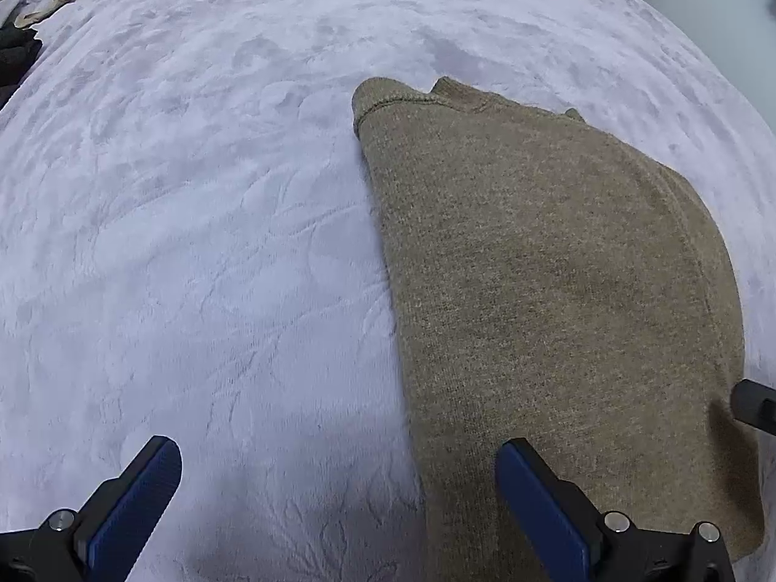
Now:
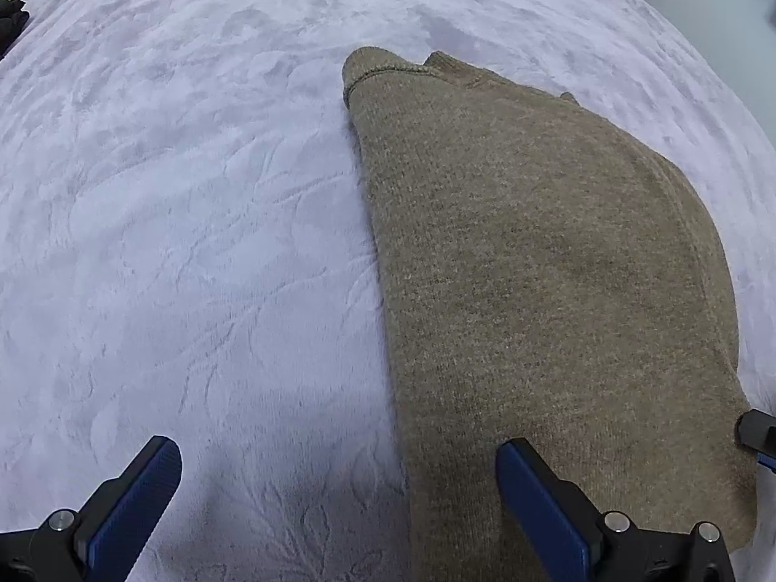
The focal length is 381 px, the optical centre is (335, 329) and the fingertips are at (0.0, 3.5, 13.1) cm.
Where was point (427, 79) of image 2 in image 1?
[434, 108]
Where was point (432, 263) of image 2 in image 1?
[441, 291]
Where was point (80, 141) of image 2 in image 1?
[101, 173]
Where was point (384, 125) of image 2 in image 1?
[393, 157]
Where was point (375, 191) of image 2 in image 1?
[386, 221]
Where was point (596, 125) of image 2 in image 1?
[601, 143]
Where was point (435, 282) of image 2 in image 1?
[443, 309]
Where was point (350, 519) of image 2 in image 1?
[366, 534]
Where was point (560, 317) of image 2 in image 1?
[564, 338]
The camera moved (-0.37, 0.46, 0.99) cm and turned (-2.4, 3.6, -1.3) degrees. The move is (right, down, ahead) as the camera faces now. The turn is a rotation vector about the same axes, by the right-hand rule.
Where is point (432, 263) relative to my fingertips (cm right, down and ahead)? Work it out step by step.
Match in image 1: (441, 291)
Lens distortion: small
Without the rotation = (441, 291) rotated by (2.4, -3.6, 1.3) degrees = (417, 278)
Disparity in x = 417 - 432 = -15 px
Pixels from centre = 417 - 335 = 82 px
Depth = (focal length · move right - pixels from centre · move ahead) / disparity = (381 · (-0.37) - 82 · 0.99) / (-15) = (-140.97 - 81.18) / (-15) = -222.15 / (-15) = 14.8 cm
Right of the camera ≈ 3.9 cm
Down from the camera ≈ -2.7 cm
From the fingertips = (right, down, depth) - fingertips = (3.9, -2.7, 14.8) - (0.0, 3.5, 13.1) = (3.9, -6.2, 1.7) cm
Would the fingertips close on that exact spot? no
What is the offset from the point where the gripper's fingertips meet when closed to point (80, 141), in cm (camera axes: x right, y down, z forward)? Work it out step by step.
Match in image 1: (101, 173)
Lens distortion: too large to triangulate
Depth by eye ≈ 20.0 cm
Right of the camera ≈ -18.0 cm
Down from the camera ≈ -13.4 cm
From the fingertips = (right, down, depth) - fingertips = (-18.0, -13.4, 20.0) - (0.0, 3.5, 13.1) = (-18.0, -16.9, 6.9) cm
Would the fingertips close on that exact spot? no
